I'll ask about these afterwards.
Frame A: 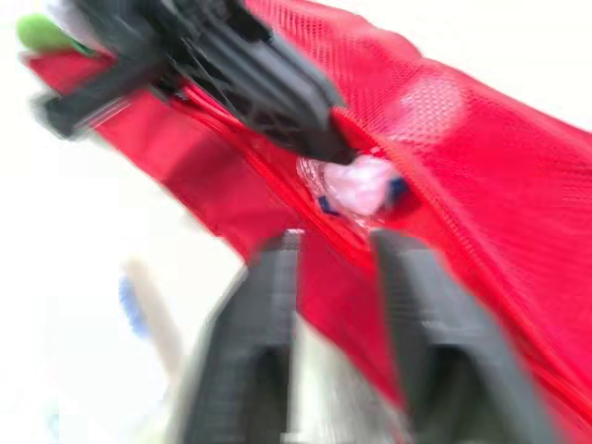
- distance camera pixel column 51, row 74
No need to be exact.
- 9 inches
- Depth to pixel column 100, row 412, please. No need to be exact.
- 5 inches
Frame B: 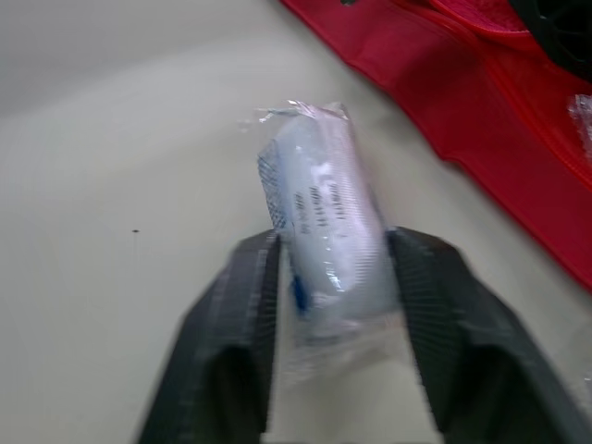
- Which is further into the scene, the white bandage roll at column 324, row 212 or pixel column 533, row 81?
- pixel column 533, row 81
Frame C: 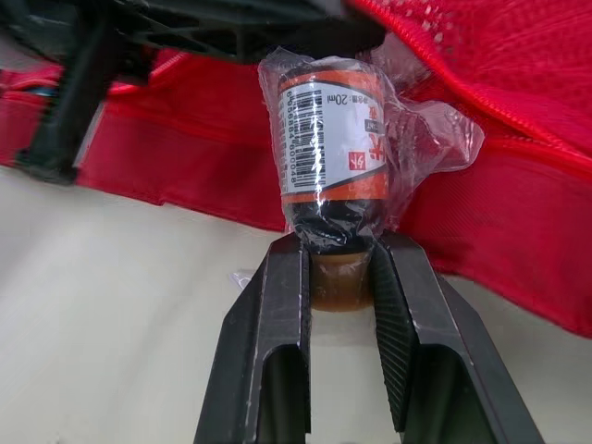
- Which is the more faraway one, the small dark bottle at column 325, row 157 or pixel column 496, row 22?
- pixel column 496, row 22
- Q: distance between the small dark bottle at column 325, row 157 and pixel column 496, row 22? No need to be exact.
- 4 inches
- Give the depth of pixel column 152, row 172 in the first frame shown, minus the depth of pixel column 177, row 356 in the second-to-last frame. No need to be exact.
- 5 inches
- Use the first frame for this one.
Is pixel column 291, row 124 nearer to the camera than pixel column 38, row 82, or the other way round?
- pixel column 291, row 124
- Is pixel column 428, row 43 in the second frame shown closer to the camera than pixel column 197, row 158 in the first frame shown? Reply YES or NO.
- YES
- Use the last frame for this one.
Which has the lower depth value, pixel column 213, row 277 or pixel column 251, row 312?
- pixel column 251, row 312
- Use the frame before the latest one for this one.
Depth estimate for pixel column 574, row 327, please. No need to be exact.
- 4 inches
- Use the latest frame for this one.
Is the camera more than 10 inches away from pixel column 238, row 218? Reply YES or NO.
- NO
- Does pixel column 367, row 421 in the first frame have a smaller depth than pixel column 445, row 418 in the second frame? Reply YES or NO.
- NO
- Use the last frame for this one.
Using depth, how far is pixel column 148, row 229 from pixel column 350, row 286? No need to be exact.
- 4 inches
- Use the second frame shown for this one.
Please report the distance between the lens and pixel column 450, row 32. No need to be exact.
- 6 inches
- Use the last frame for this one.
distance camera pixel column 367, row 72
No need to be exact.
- 3 inches
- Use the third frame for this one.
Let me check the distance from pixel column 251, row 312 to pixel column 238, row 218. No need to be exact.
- 4 inches
